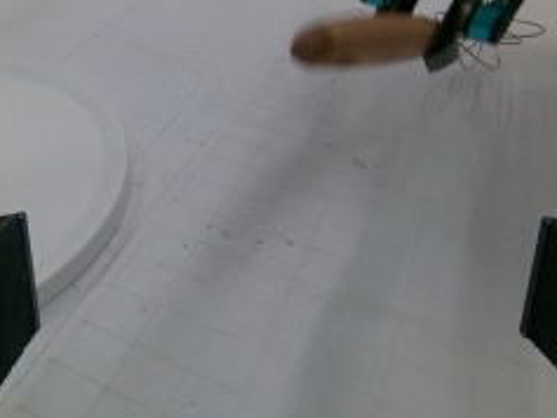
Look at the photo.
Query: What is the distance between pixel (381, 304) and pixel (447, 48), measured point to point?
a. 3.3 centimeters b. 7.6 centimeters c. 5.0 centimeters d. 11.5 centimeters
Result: d.
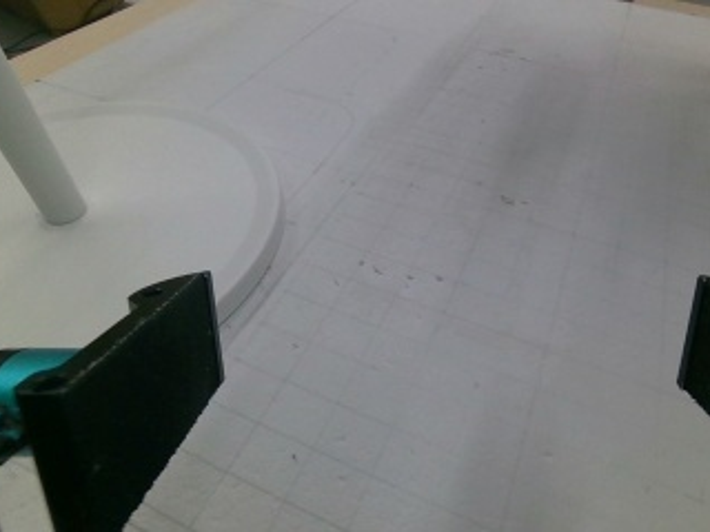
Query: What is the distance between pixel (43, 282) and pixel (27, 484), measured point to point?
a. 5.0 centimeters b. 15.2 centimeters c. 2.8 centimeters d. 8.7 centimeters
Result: d.
